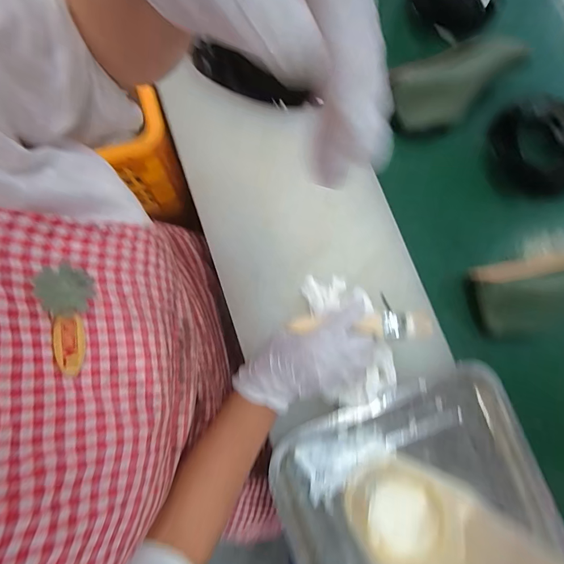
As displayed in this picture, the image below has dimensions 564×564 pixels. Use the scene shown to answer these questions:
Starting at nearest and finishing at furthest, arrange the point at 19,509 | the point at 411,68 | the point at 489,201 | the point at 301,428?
the point at 19,509 < the point at 301,428 < the point at 411,68 < the point at 489,201

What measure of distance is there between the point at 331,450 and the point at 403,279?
0.759 feet

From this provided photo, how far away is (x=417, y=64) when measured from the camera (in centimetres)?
52.8

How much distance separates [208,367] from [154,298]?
0.169 metres

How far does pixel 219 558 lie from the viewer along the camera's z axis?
1.249m

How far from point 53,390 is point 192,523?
17.7 cm

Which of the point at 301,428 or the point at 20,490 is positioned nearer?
the point at 20,490

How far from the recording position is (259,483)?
1.754 feet

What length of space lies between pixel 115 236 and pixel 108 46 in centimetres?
14.9

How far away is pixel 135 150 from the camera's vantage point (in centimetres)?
50.7

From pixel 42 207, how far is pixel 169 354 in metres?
0.139

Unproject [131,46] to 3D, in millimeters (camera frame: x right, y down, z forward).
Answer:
(-115, -180, 265)

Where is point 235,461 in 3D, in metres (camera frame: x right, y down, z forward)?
(-0.045, 0.171, 0.330)

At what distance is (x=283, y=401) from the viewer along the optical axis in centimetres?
36.9

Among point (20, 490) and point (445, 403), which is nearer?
point (20, 490)

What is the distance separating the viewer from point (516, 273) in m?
0.470

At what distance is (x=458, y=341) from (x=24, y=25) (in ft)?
1.902

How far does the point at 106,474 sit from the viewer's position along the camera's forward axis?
8.54 inches

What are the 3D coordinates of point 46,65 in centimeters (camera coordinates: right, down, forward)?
(-16.8, -15.4, 24.7)

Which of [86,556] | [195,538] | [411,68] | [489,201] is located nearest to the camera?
[86,556]

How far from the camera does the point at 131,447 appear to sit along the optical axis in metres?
0.232

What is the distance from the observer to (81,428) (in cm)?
21.7

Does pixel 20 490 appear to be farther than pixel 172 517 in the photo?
No
